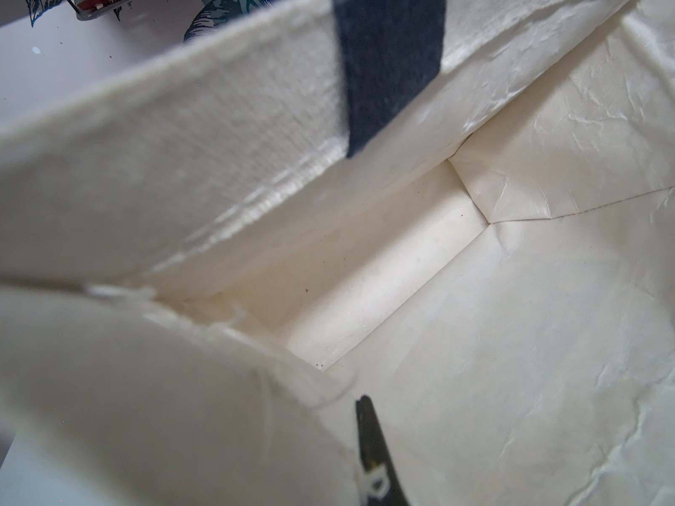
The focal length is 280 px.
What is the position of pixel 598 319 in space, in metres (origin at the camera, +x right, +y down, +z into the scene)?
(0.189, 0.045, 0.195)

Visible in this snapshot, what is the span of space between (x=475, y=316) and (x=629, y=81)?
0.194m

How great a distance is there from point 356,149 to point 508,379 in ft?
0.647

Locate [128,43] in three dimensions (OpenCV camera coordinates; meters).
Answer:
(-0.312, -0.296, 0.437)

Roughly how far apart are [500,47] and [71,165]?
0.435 feet

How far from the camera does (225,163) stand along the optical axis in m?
0.060

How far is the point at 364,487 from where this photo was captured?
6.1 centimetres

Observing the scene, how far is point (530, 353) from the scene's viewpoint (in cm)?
20.5

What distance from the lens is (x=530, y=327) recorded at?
22.7cm

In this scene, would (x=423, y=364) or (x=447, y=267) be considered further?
(x=447, y=267)

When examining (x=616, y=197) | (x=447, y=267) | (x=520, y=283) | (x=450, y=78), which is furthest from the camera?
(x=447, y=267)

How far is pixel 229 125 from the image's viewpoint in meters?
0.057

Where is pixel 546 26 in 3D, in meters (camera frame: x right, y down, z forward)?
(0.089, -0.090, 0.113)

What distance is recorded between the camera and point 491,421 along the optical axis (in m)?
0.178

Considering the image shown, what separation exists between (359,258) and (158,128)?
289mm

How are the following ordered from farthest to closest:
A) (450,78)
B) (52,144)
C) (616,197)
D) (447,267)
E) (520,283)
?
1. (447,267)
2. (520,283)
3. (616,197)
4. (450,78)
5. (52,144)

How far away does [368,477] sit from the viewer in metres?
0.063

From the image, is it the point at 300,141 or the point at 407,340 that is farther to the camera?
the point at 407,340

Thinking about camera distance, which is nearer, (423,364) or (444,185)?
(423,364)

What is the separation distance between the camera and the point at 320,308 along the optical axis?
1.033ft

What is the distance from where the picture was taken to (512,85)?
5.67 inches

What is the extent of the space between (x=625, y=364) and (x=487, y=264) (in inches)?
6.41
